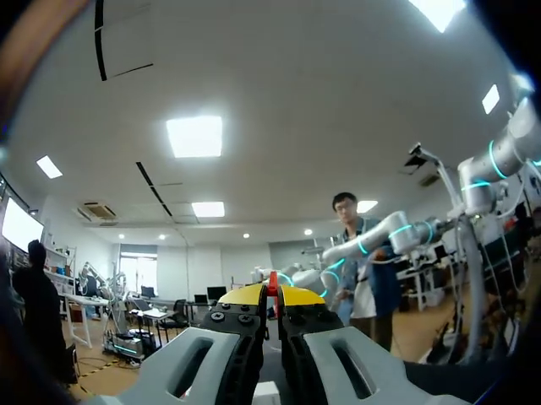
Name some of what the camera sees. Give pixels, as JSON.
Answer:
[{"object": "red tape", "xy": [272, 286]}]

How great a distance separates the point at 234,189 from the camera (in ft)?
9.484

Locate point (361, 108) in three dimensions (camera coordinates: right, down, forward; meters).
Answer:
(0.983, -1.138, 1.625)

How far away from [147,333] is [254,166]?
2.827 meters

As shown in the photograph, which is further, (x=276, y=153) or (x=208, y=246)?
(x=208, y=246)

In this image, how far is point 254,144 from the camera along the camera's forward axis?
2046mm

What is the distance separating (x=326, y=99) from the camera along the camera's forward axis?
152.7cm

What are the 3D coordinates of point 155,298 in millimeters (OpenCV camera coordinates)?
(-3604, 2733, 4054)

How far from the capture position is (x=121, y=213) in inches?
111.85

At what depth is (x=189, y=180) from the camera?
8.011 feet

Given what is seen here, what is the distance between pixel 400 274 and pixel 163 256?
6.282 metres

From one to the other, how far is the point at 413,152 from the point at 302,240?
5067 millimetres

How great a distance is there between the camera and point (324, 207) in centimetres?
414.0

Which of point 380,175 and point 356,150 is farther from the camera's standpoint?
point 380,175

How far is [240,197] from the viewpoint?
313.8 cm

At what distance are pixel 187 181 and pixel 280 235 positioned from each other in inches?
128.37

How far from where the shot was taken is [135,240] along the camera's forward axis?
4.186 metres
